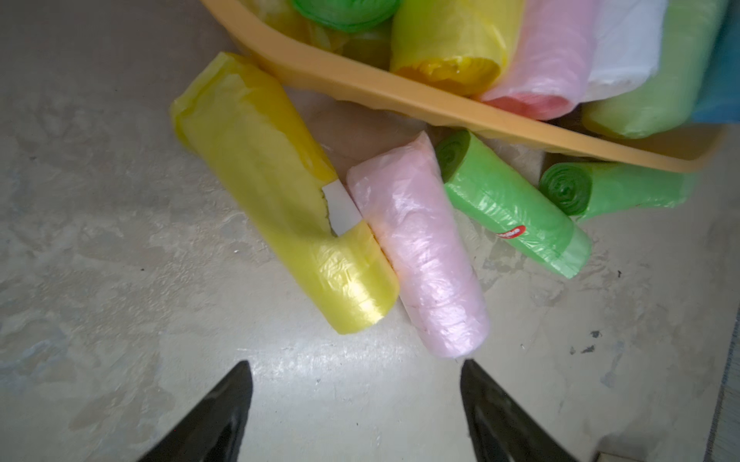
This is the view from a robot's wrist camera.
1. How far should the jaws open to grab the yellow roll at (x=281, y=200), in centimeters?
It's about 4.6 cm across.
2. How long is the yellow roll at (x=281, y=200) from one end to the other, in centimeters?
Roughly 13.5 cm.
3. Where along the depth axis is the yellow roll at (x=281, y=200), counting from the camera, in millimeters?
115 mm from the camera.
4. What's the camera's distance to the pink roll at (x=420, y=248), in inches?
5.6 in or so.
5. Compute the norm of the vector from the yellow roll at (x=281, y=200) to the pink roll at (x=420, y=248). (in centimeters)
Roughly 7.7 cm in a straight line.
